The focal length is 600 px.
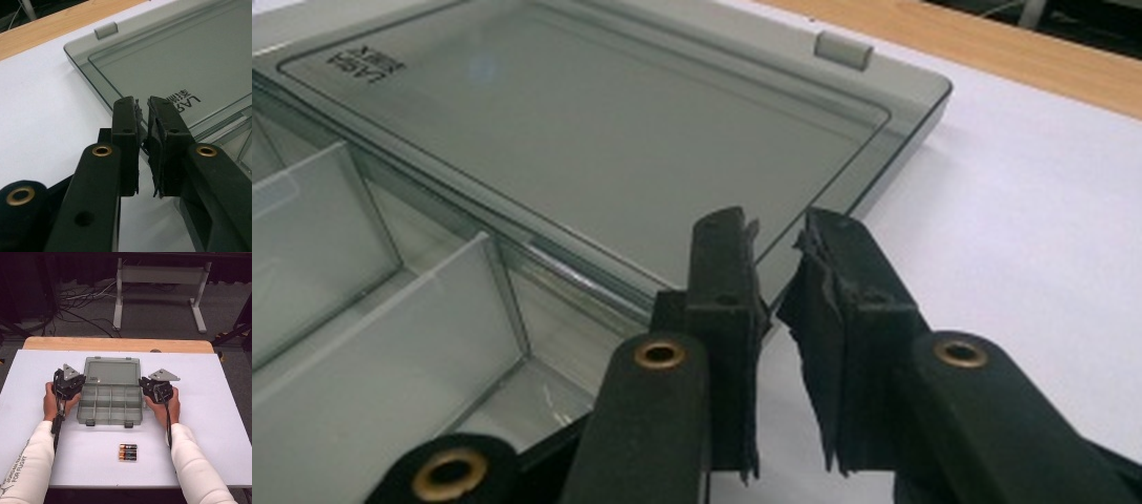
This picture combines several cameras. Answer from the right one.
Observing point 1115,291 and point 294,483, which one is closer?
point 294,483

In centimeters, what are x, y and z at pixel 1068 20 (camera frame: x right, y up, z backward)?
(106.8, 66.5, -163.3)

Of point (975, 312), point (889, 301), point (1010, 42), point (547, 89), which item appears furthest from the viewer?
point (1010, 42)

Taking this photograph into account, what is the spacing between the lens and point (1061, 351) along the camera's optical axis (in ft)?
0.480

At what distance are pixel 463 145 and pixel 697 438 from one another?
0.508ft

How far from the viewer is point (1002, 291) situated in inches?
6.28

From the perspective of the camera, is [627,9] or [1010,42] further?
[1010,42]

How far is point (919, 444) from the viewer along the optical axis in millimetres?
67

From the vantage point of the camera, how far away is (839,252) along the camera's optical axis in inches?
3.40

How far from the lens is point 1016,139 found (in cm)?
20.6

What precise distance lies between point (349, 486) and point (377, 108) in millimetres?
127

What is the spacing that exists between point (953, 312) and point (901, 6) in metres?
0.231

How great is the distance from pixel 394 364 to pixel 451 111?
113mm

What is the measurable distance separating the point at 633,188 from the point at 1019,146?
0.135 m

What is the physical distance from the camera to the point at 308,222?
5.34 inches

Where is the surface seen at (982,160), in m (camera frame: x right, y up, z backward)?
(0.097, 0.031, -0.197)

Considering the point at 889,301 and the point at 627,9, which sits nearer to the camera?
the point at 889,301

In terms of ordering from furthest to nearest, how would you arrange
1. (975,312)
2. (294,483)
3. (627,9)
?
(627,9), (975,312), (294,483)

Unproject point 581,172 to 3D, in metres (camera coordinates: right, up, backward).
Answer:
(-0.034, 0.024, -0.178)

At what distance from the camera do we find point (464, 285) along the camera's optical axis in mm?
115

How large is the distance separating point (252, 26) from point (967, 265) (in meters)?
0.258

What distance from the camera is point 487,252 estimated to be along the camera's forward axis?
0.116 meters

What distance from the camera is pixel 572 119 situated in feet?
0.652
